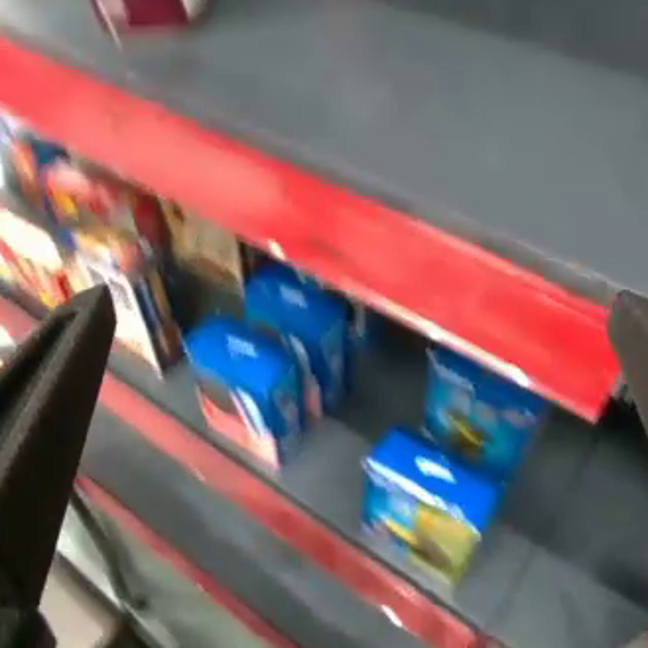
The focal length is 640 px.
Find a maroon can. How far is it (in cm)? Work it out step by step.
Position in the image: (176, 6)
Opposite edges: (95, 4), (203, 4)
Size in the image = 203 − 95 = 108 px
True size ≈ 5.8 cm
Distance from the camera = focal length × true size / size in the image = 640 × 5.8 / 108 = 34.4 cm
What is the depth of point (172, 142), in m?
0.315
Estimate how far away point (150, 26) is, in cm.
34.5
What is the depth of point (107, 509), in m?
0.932
